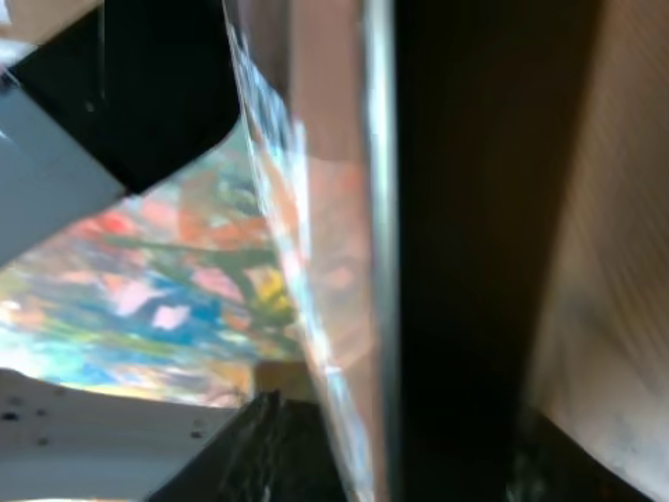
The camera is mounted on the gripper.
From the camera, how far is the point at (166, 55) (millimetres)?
The camera is 149 mm from the point at (166, 55).

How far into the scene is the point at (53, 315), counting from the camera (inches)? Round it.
Maybe 47 in.

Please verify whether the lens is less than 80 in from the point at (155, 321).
Yes

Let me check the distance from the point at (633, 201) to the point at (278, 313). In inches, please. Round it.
It's about 46 in.

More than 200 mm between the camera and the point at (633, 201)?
Yes

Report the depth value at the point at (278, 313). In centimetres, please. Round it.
I'd estimate 134 cm.

